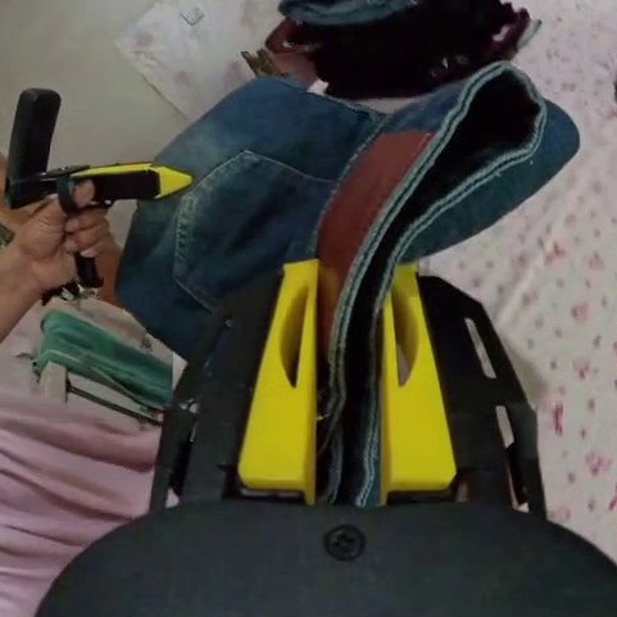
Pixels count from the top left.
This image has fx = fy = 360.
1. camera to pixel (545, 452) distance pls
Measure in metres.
Pixel (545, 452) is at a depth of 0.244 m.
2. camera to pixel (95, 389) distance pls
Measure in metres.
Pixel (95, 389) is at a depth of 0.897 m.
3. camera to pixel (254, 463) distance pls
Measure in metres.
Pixel (254, 463) is at a depth of 0.066 m.
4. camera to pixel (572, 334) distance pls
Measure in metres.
Pixel (572, 334) is at a depth of 0.269 m.
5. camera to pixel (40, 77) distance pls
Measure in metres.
Pixel (40, 77) is at a depth of 1.310 m.
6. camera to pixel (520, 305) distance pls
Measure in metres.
Pixel (520, 305) is at a depth of 0.310 m.
